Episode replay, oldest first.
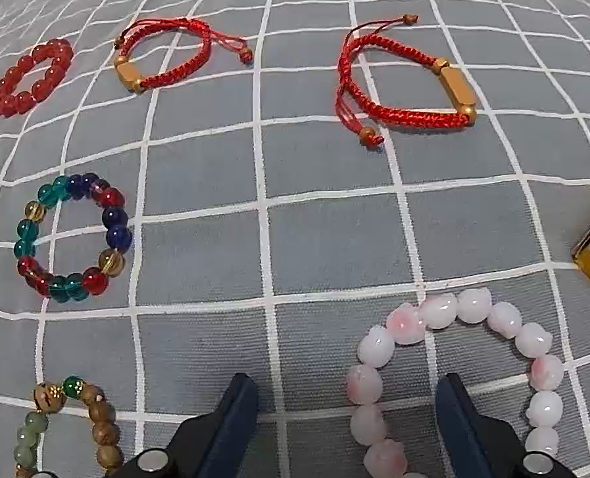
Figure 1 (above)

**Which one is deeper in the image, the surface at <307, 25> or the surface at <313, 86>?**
The surface at <307, 25>.

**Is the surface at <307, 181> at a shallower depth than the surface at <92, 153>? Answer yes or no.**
Yes.

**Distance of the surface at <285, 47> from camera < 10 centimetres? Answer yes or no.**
No.

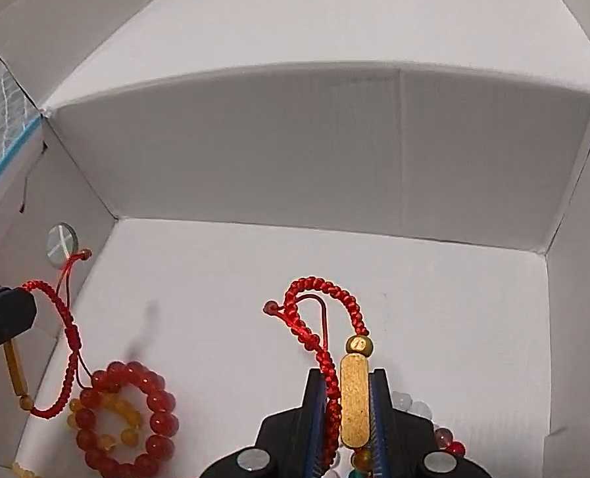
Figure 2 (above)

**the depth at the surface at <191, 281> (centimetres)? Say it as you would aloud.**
Twenty-six centimetres.

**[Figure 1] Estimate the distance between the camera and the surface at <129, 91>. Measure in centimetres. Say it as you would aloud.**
Nineteen centimetres.

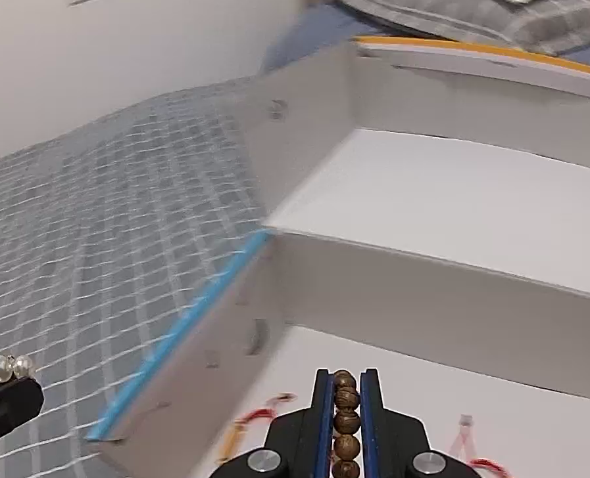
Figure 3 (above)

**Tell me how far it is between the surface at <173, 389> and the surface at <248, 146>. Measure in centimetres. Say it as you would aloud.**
Nineteen centimetres.

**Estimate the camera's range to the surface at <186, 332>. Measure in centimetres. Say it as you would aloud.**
Twenty-seven centimetres.

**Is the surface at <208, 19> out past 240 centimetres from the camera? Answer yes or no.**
No.

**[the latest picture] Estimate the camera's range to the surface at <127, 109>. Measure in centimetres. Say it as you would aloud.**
One hundred seven centimetres.

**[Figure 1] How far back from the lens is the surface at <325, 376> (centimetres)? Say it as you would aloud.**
Twelve centimetres.

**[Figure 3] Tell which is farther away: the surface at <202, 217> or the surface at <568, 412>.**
The surface at <202, 217>.

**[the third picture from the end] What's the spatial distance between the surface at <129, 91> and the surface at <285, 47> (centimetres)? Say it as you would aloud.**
Eight centimetres.

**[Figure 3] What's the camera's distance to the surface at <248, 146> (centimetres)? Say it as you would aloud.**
Thirty-one centimetres.

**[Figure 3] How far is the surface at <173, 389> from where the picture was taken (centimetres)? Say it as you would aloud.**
Twenty-six centimetres.

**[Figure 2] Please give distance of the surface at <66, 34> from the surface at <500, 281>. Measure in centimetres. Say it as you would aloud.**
Thirty-four centimetres.

